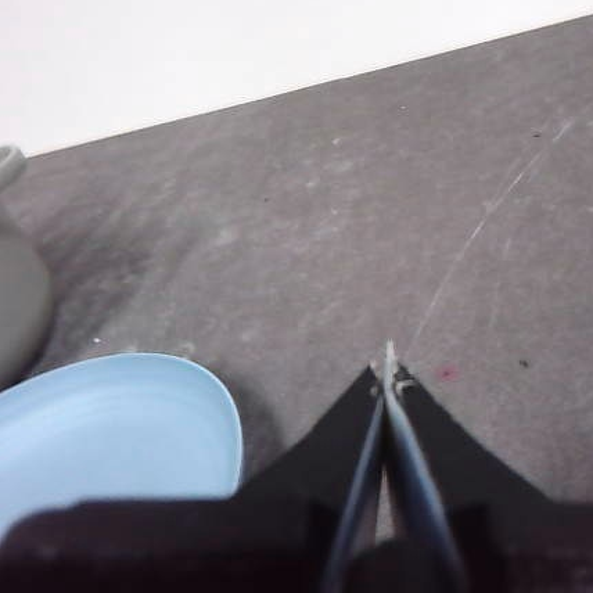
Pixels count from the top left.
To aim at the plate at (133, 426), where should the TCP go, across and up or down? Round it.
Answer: About 13 centimeters left and 12 centimeters down.
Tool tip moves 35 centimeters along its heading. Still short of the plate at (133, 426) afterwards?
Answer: No
